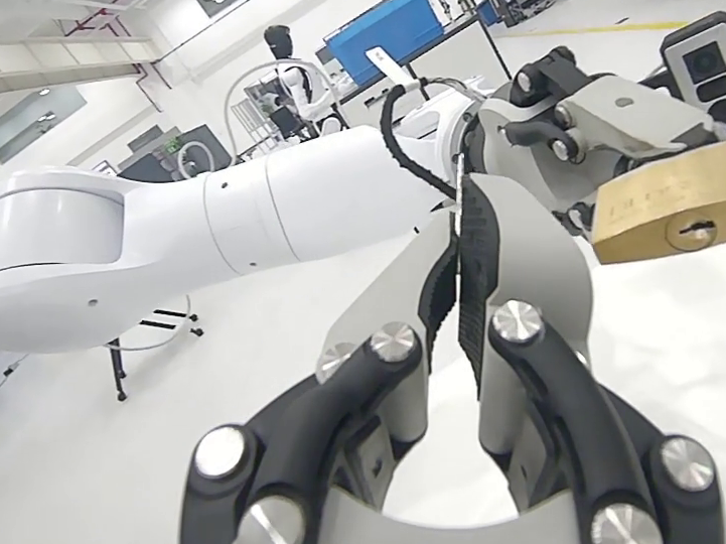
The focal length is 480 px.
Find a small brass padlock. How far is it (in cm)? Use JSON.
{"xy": [717, 193], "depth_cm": 10.6}
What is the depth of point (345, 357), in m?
0.086
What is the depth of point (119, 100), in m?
5.855
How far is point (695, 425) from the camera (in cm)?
32.2
